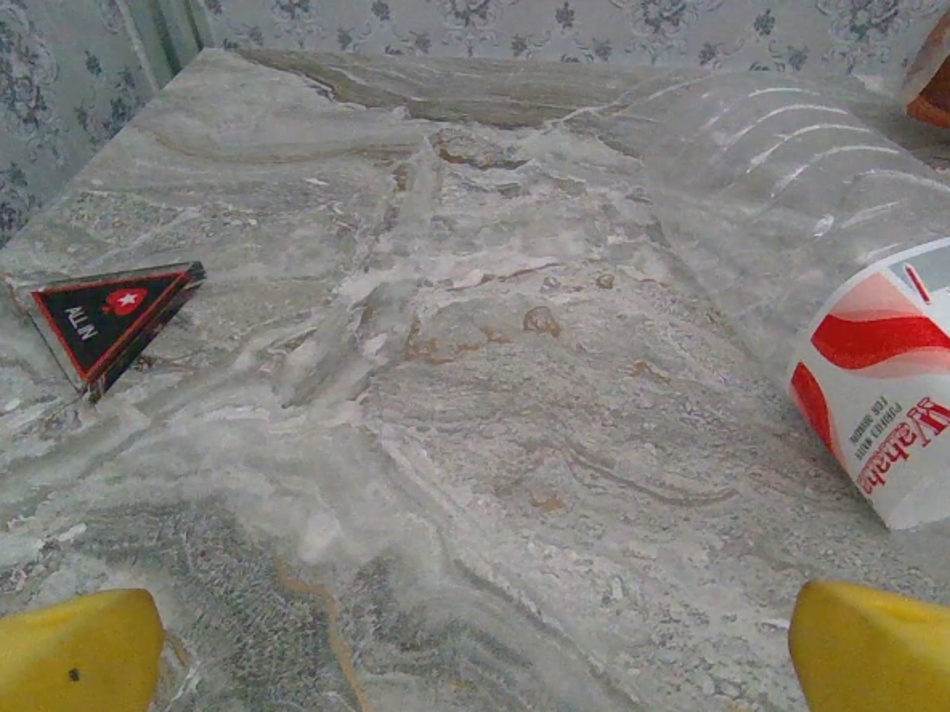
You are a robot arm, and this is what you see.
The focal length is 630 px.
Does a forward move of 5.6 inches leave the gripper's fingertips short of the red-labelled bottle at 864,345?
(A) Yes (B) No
(B)
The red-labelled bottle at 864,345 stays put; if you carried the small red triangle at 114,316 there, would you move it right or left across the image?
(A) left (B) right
(B)
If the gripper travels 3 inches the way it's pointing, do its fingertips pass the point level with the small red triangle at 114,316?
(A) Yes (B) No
(B)
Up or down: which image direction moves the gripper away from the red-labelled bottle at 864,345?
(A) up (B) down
(B)
